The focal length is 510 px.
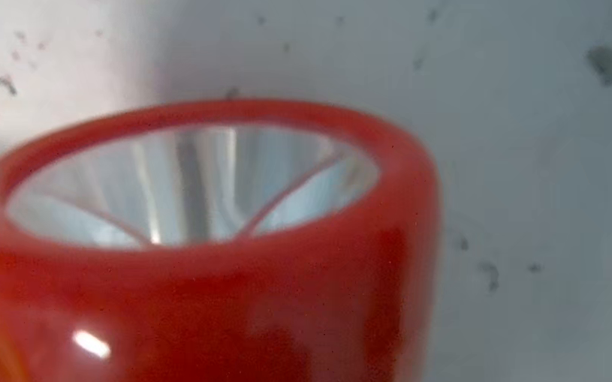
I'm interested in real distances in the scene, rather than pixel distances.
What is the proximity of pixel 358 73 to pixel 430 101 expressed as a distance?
10 mm

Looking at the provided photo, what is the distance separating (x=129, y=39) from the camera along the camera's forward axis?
70mm

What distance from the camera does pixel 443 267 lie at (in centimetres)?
8.0

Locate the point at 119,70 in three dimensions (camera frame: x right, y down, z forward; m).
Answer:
(-0.027, -0.016, 0.071)

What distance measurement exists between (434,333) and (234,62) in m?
0.05

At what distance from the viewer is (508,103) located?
7.4 cm

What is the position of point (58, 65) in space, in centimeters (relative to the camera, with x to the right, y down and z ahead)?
(-3.6, -1.7, 7.1)

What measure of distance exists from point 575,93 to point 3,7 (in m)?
0.08

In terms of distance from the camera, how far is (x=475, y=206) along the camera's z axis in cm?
7.8

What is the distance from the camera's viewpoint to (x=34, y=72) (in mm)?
71

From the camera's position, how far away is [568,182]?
0.08m

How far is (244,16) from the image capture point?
7.0 centimetres

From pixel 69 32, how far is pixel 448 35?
5.1 cm

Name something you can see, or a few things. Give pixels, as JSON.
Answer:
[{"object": "small red flashlight", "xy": [194, 338]}]

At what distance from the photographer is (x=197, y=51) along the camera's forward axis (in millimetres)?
71
